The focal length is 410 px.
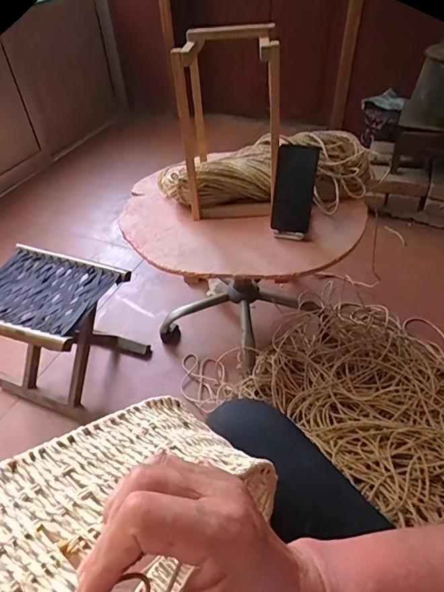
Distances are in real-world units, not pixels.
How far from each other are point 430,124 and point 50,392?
1.222 m

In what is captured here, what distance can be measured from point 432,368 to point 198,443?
84.2 centimetres

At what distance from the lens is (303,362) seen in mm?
1028

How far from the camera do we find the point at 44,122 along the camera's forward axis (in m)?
1.737

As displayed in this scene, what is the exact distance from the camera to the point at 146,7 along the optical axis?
164.2 cm

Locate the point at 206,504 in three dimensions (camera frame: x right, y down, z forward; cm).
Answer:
(-0.8, 10.7, 20.7)

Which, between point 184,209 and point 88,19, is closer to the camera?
point 184,209

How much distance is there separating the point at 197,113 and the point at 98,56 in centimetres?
130.0

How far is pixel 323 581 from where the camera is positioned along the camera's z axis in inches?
9.59

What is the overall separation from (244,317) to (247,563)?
0.874 meters

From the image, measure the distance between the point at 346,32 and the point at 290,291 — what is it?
0.872 m

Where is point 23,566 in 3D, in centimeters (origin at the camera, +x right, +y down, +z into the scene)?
(-10.6, 14.5, 21.7)

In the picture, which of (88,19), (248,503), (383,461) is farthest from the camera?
(88,19)

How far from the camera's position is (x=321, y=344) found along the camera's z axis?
3.465 feet

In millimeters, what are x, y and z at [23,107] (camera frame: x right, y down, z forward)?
(-797, -759, 1634)

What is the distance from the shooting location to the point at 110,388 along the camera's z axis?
41.90 inches

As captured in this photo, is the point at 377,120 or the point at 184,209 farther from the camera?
the point at 377,120

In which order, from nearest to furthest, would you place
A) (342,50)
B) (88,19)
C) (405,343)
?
(405,343) < (342,50) < (88,19)

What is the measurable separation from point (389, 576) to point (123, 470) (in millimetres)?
190

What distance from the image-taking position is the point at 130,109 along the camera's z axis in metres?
2.033

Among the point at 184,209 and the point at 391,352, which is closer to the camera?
the point at 184,209

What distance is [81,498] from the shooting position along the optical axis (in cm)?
26.0

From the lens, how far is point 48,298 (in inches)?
34.74
